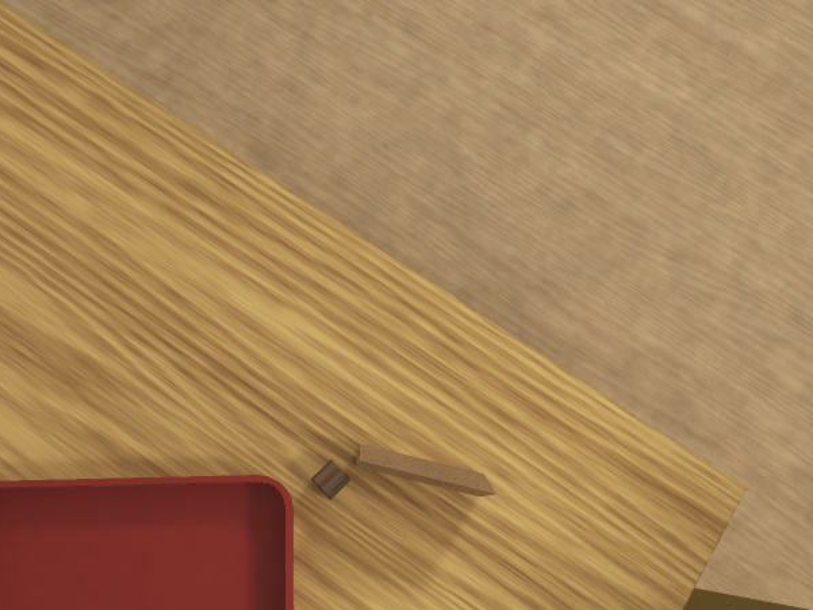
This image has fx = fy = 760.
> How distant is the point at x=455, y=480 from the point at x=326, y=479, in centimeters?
11.0
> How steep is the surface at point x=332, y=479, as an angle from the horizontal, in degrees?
0
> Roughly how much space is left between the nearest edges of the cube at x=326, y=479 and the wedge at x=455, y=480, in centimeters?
1.2
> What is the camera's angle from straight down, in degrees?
17
